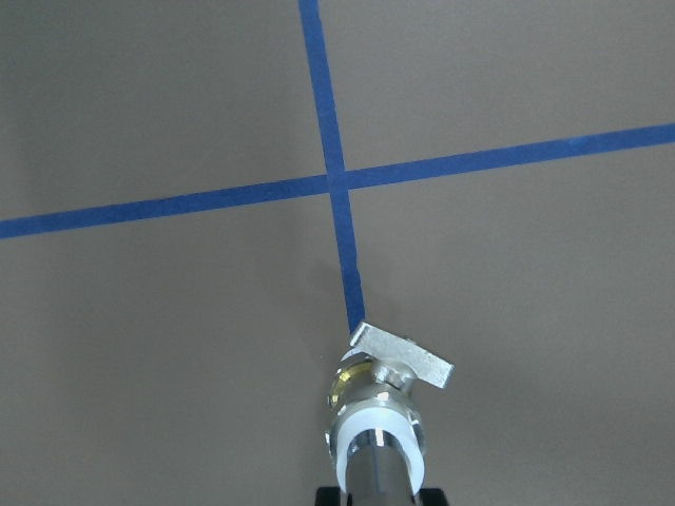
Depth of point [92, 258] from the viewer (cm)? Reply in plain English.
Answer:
It's 26.7 cm away.
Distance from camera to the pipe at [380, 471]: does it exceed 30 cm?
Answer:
Nope
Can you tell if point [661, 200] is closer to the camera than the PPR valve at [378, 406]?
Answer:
Nope
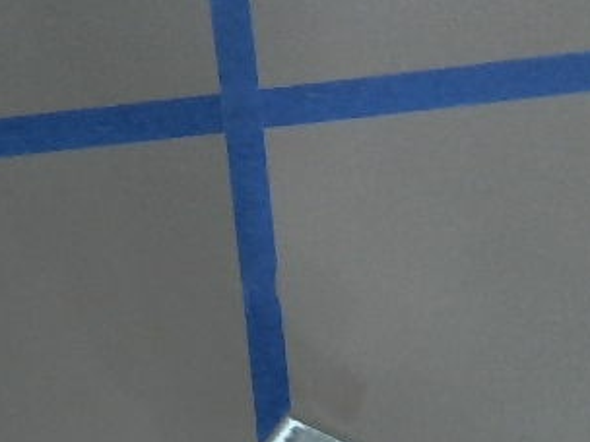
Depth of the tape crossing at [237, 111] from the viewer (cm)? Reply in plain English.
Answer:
It's 23.2 cm away.
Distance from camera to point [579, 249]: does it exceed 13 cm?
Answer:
Yep
